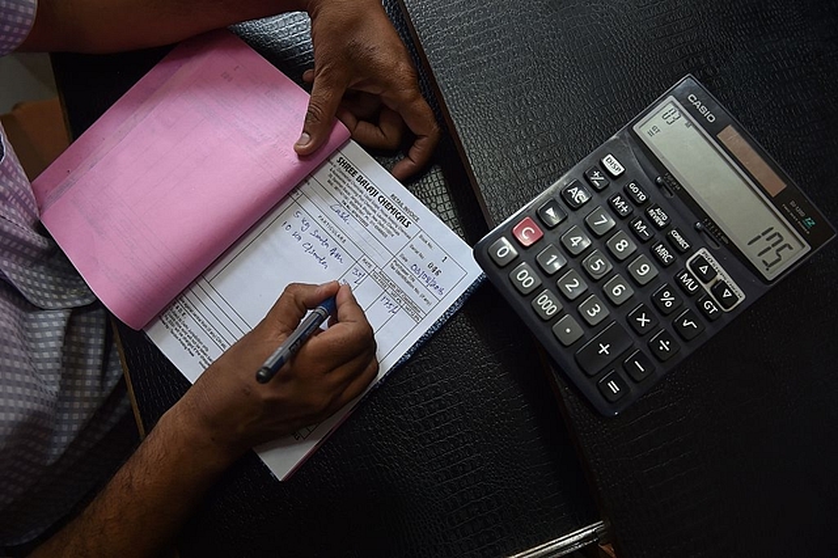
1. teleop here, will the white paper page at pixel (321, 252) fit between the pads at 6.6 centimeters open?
no
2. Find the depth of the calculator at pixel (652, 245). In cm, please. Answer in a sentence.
The depth of the calculator at pixel (652, 245) is 55.6 centimeters.
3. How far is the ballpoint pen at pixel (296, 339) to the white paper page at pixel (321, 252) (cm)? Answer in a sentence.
As the crow flies, the ballpoint pen at pixel (296, 339) to the white paper page at pixel (321, 252) is 8.6 centimeters.
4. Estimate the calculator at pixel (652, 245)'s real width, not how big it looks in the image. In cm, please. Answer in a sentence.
The true width of the calculator at pixel (652, 245) is 14.2 centimeters.
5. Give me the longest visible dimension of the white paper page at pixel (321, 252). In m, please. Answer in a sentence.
End to end, the white paper page at pixel (321, 252) spans about 0.215 meters.
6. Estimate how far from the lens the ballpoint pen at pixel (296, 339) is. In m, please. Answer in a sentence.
Looking through the camera, the ballpoint pen at pixel (296, 339) is about 0.553 meters away.
